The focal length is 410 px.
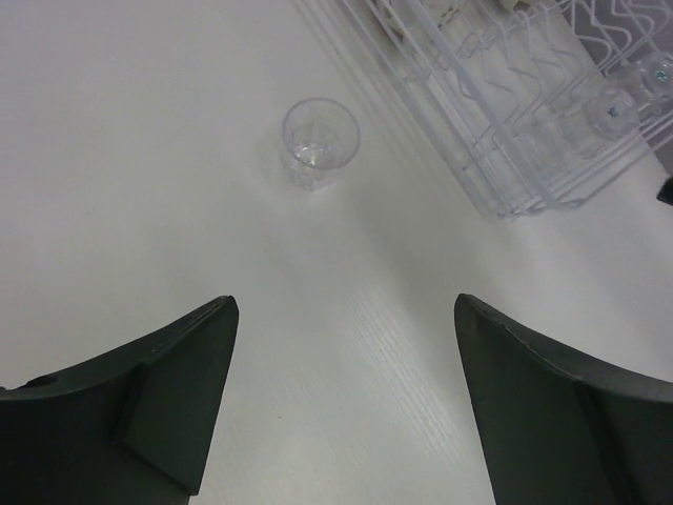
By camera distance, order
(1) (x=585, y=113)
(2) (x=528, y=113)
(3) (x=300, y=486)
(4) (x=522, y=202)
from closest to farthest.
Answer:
(3) (x=300, y=486)
(1) (x=585, y=113)
(4) (x=522, y=202)
(2) (x=528, y=113)

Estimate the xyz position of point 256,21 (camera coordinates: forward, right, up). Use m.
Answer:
(0.416, -0.088, 0.237)

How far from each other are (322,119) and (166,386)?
30.9cm

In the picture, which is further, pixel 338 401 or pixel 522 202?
pixel 522 202

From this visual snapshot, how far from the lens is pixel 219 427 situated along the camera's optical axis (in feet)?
1.090

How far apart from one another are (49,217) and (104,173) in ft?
0.185

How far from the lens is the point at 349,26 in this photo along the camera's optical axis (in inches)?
17.28

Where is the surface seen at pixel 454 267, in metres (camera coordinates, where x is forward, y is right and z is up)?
(0.405, 0.111, -0.014)

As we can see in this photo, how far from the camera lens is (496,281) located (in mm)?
411

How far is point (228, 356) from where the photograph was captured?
0.138 meters

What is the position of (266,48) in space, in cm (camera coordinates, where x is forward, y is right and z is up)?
(41.2, -7.6, 20.6)

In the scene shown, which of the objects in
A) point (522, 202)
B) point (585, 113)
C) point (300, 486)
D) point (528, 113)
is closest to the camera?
point (300, 486)

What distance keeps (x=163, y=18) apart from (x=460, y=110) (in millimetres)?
315

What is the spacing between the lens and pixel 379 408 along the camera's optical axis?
1.186 ft

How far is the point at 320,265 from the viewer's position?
37.7 centimetres

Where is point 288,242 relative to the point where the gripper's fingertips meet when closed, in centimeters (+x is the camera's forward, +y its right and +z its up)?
(22.7, -5.0, 2.9)

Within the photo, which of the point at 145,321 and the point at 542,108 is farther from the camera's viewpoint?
the point at 542,108

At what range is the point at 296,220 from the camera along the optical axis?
38.2 cm

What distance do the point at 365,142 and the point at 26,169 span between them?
0.986ft

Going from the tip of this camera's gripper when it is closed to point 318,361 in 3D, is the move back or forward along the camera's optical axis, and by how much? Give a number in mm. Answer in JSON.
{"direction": "forward", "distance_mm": 210}

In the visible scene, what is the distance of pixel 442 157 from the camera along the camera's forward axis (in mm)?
428

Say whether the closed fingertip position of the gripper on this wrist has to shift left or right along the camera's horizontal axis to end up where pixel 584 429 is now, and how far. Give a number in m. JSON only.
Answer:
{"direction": "right", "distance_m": 0.039}

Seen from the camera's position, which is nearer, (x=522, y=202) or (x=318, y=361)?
(x=318, y=361)

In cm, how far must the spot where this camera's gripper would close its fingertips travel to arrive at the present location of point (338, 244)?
23.7

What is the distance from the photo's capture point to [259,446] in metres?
0.335

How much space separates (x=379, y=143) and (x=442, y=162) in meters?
0.070
